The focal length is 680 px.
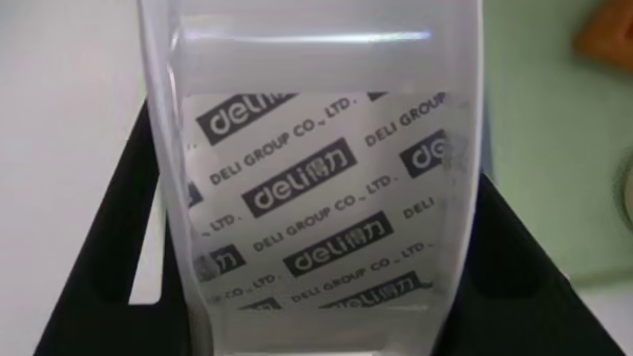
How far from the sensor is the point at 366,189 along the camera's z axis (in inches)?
3.18

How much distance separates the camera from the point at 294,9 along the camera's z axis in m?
0.076

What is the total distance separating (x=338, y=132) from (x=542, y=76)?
1.240 feet

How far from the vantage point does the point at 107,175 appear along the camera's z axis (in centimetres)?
35.1

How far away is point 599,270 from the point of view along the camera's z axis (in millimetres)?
443

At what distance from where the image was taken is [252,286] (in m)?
0.085

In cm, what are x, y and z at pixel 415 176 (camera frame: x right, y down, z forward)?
(1.1, 0.0, 8.1)

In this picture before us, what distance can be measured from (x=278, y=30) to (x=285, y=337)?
0.133 feet

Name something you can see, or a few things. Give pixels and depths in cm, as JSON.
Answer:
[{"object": "printed brand label", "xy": [318, 199], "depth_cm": 8.1}, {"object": "white tape roll", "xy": [313, 53], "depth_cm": 7.6}]

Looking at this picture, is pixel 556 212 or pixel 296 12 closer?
pixel 296 12

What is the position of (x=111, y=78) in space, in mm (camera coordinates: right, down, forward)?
(-109, -53, 349)

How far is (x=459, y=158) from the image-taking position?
0.080 meters

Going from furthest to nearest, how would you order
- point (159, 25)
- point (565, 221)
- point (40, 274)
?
point (565, 221)
point (40, 274)
point (159, 25)

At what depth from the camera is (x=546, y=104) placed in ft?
1.404

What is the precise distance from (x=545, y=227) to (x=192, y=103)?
1.271 feet

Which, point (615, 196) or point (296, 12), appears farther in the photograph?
point (615, 196)

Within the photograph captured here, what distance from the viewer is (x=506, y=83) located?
1.376ft
